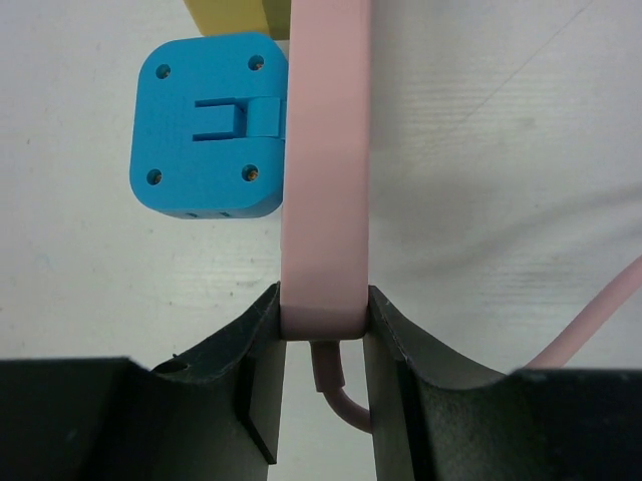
does the spot at x=538, y=319 sit further than 100 millimeters away from the lens
Write 1 for yes and 0 for no.
1
The spot at x=443, y=188 closer than the spot at x=186, y=67? Write 1 for yes and 0 for no.
0
In the actual world, the spot at x=186, y=67 is how far from the spot at x=443, y=188 in millimetres? No need to be exact.
126 millimeters
Can you measure the spot at x=538, y=319 to the spot at x=247, y=243 in millimetres? No need to be exact.
160 millimeters
